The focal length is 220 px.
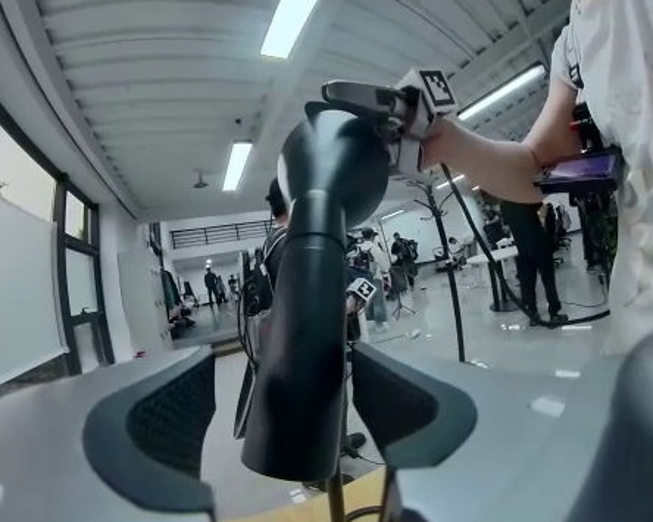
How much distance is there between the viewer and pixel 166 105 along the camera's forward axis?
55.12 inches

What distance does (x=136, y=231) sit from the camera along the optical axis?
3.157 meters

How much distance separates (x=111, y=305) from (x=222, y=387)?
1.789m

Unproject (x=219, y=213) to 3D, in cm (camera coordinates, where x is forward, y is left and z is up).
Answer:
(385.8, 202.5, 89.2)

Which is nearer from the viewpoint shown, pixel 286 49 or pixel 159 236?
pixel 286 49

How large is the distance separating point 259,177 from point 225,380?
314.6 cm

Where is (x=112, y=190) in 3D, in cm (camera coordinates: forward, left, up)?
(203.0, 281.7, 90.4)

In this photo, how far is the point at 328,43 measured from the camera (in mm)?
1349

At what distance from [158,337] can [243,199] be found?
293.9 cm

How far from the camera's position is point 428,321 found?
10.984ft

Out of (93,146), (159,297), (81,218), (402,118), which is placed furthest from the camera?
(159,297)

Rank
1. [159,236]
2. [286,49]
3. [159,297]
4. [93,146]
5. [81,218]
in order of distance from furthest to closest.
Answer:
1. [159,236]
2. [159,297]
3. [81,218]
4. [93,146]
5. [286,49]

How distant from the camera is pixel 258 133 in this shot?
85.69 inches

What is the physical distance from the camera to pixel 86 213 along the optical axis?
183.3 centimetres

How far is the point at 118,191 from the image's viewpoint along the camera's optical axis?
210.8 cm

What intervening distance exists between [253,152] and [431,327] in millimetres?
3372

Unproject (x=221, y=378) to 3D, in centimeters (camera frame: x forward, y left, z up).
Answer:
(248.3, 127.3, -154.0)

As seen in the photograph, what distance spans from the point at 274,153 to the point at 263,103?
41.21 inches

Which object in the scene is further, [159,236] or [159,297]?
[159,236]

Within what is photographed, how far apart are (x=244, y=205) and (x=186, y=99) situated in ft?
8.885

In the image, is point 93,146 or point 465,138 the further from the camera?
point 93,146

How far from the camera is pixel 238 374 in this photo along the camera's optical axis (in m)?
2.602

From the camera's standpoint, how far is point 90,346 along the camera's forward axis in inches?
66.26
